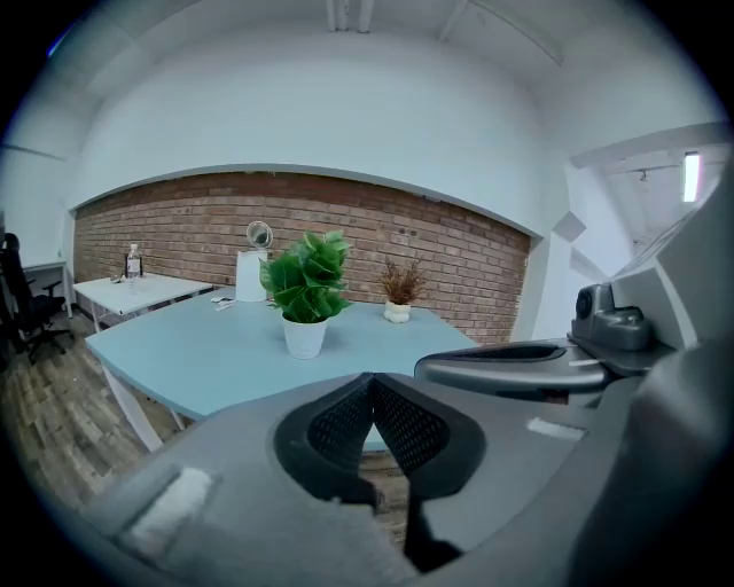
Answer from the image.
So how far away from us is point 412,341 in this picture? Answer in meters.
0.542 meters
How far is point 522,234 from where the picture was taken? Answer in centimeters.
106.6 centimeters
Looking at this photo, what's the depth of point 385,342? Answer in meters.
0.510 meters
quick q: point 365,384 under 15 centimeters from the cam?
yes
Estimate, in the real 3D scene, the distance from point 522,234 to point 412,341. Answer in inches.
52.9 inches
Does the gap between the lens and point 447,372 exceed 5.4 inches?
no
